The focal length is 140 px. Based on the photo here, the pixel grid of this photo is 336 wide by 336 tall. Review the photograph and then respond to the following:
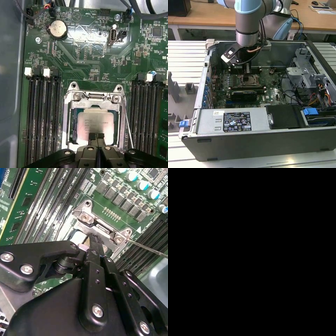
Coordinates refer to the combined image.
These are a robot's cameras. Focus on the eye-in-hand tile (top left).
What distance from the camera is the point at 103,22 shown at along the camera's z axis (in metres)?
0.17

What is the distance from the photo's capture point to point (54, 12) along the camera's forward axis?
0.543 ft

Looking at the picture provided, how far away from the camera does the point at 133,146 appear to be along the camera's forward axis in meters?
0.17

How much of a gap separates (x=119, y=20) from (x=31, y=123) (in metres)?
0.17

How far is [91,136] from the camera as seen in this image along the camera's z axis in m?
0.15

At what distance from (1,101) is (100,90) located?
106 millimetres

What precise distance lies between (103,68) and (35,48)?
0.09m

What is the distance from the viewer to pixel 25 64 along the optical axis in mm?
171

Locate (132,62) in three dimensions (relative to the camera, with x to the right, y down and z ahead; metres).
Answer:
(0.061, -0.027, 0.171)

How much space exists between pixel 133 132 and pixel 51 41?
5.92 inches

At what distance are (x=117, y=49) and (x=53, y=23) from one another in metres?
0.08

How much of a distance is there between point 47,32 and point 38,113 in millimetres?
98

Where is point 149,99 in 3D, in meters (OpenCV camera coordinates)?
(0.081, 0.019, 0.167)

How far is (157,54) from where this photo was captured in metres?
0.17

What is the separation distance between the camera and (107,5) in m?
0.18

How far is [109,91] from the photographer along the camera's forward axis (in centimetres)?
17.0

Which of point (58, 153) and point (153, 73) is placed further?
point (153, 73)

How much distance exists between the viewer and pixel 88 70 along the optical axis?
17.1cm

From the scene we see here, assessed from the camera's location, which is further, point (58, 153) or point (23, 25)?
point (23, 25)

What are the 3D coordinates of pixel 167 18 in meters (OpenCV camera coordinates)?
(0.106, -0.084, 0.171)
